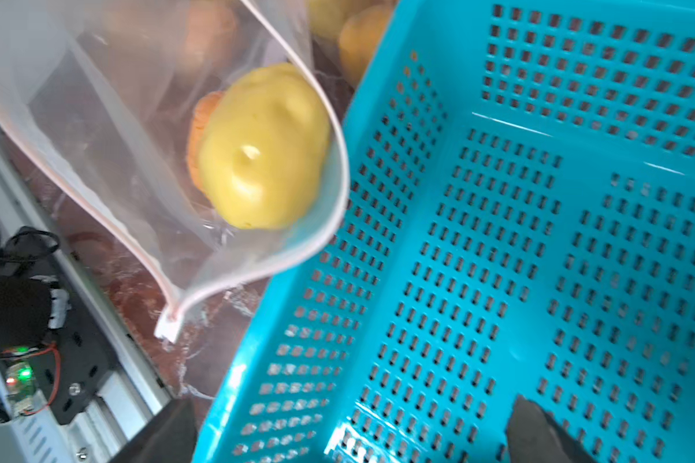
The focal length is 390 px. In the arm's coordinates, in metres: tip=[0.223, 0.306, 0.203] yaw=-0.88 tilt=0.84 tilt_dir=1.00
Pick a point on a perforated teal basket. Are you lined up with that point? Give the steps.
Perforated teal basket: at (588, 206)
Going straight down, the gripper lands at: (439, 365)
Offset right in the image ≈ 0.107 m
Offset up in the image ≈ 0.096 m
Image right, in the arm's axes = (cos(yaw), sin(yaw)) = (cos(-0.88), sin(-0.88)) = (0.637, -0.771)
Image up, in the arm's axes = (-sin(yaw), cos(yaw)) = (0.771, 0.637)
Move = offset right × image right + offset up × image up = 0.107 × (0.637, -0.771) + 0.096 × (0.771, 0.637) = (0.142, -0.021) m
Target = tip + move = (0.223, 0.306) + (0.142, -0.021) = (0.365, 0.285) m
Length of the move = √(0.142² + (-0.021)²) = 0.144 m
Lined up (within 0.02 m)? 0.144 ≥ 0.02, so no
